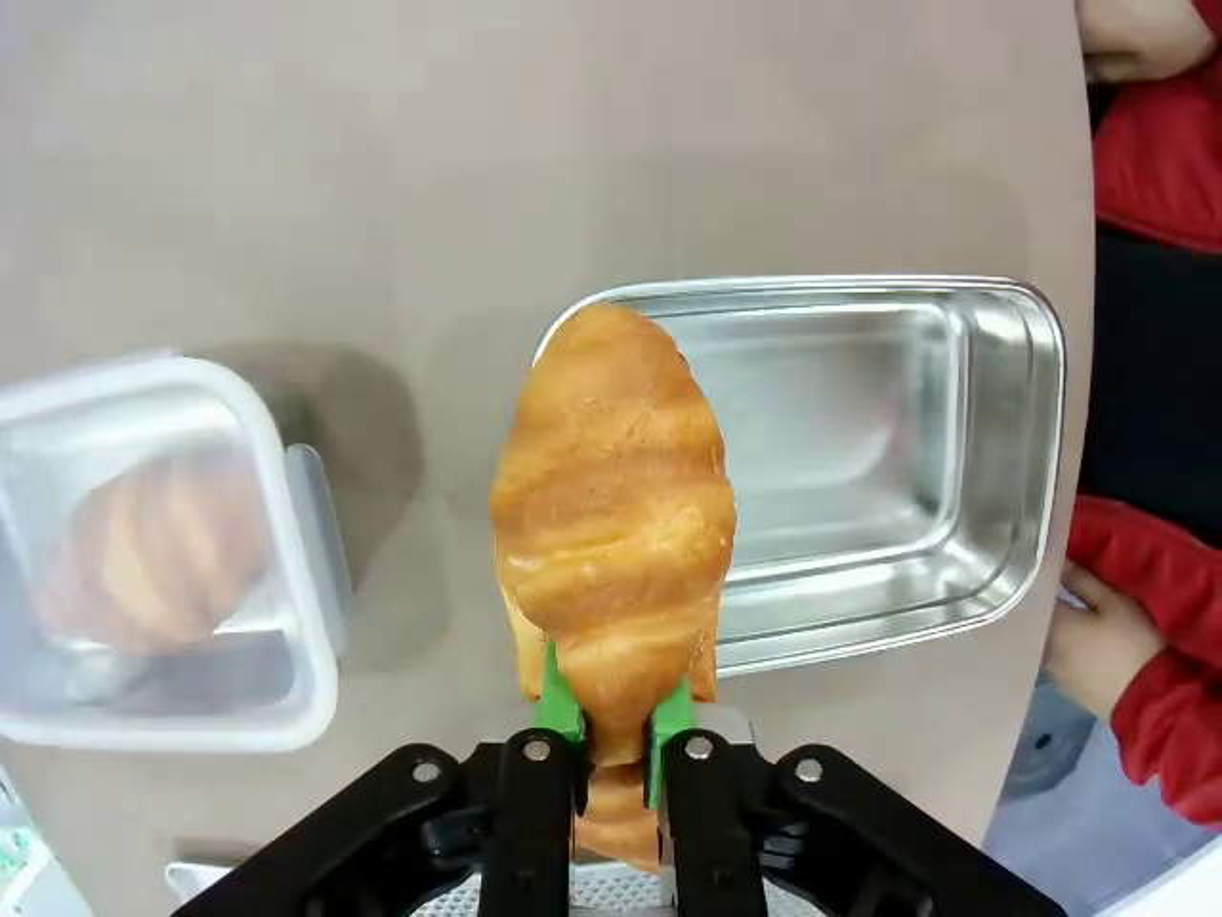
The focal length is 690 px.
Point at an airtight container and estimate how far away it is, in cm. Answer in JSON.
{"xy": [289, 709], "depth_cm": 20.7}
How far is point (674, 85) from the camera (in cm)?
22.0
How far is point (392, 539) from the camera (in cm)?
25.3
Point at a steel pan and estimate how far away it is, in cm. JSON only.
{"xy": [993, 461], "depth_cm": 24.8}
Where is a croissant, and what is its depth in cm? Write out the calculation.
Position in the image: (615, 505)
Opposite edges: (497, 572), (721, 598)
Apparent size = sqrt((721 - 497)^2 + (598 - 572)^2) = 226 px
Physical size: about 4.1 cm
Distance from the camera = focal length * physical size / apparent size = 690 * 4.1 / 226 = 12.5 cm
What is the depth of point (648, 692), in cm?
11.7
